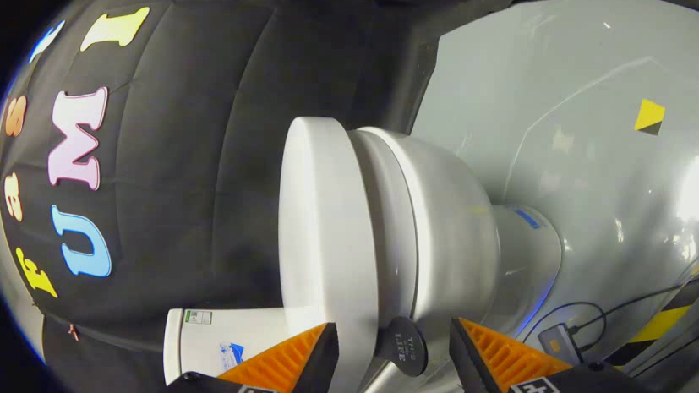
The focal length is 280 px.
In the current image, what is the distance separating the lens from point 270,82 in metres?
0.701

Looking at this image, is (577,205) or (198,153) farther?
(198,153)

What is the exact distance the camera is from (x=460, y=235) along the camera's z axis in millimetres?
160

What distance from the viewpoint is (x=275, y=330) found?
17.72 inches

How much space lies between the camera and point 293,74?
2.355 ft

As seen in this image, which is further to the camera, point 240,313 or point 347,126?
point 347,126

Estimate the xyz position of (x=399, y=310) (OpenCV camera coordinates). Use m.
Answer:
(0.028, 0.080, 0.153)

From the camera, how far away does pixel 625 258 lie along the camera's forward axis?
0.686 feet

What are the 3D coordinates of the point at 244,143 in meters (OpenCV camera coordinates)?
(-0.304, -0.175, 0.745)

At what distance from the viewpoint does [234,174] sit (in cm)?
76.9

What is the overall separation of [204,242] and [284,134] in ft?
1.531

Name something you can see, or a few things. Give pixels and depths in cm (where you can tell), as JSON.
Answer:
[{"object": "small dark box", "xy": [560, 340], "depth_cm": 25.3}, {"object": "toilet lid", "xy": [321, 231]}, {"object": "striped yellow-and-black tape", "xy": [697, 273]}, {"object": "grey floor", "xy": [605, 148], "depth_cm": 25.5}, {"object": "white tank", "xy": [224, 341], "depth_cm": 39.7}, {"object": "small dark round tag", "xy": [401, 346]}]

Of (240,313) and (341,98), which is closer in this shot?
(240,313)

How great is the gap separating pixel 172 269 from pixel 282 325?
23.39 inches

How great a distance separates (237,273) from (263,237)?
0.621ft

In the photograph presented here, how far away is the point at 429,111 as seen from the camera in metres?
0.732

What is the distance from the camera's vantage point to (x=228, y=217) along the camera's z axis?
0.810 meters

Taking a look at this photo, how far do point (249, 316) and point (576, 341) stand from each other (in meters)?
0.566
